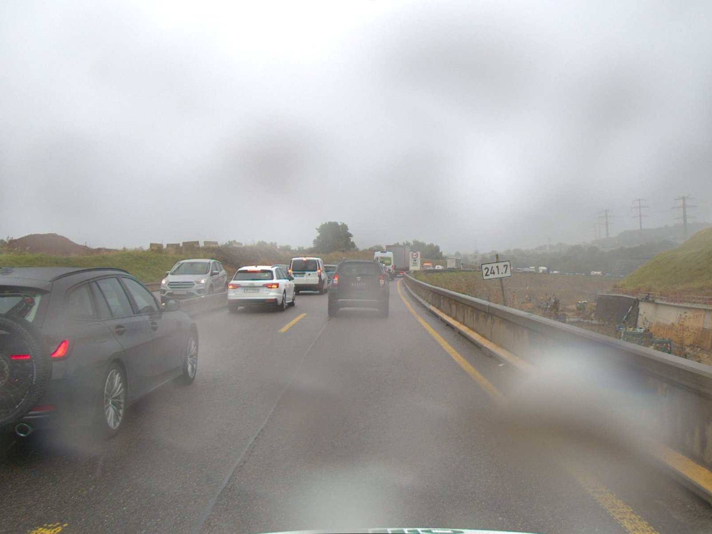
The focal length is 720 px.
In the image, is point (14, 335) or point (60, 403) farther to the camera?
point (60, 403)

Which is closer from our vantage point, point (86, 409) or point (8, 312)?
point (8, 312)

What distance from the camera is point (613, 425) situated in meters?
6.53

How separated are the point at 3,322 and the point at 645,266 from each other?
1191cm

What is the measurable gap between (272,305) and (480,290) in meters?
9.37

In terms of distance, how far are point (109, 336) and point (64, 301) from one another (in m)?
1.17

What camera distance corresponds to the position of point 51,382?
489 cm

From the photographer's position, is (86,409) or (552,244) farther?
(552,244)

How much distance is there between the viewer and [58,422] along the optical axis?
5.03 metres

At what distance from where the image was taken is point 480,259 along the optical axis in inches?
561

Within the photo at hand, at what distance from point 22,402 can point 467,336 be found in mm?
10437

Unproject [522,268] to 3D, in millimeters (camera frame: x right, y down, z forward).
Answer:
(3281, 19, 14134)

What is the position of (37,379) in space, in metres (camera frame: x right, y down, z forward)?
(-2.11, 0.71, 4.80)

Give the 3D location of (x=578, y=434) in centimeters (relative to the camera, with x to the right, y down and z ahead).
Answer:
(204, 147, 656)

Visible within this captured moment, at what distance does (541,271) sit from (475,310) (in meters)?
1.49

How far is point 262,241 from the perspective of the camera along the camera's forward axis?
2211 cm

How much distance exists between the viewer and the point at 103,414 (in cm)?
544

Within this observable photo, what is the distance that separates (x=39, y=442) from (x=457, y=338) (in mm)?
10122

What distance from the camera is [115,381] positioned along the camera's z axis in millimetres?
6313

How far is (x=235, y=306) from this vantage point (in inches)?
868

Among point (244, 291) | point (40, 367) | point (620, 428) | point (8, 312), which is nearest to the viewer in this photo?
point (8, 312)

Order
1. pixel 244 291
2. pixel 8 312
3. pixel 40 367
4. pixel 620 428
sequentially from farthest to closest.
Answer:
pixel 244 291 → pixel 620 428 → pixel 40 367 → pixel 8 312

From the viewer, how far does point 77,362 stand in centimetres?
545
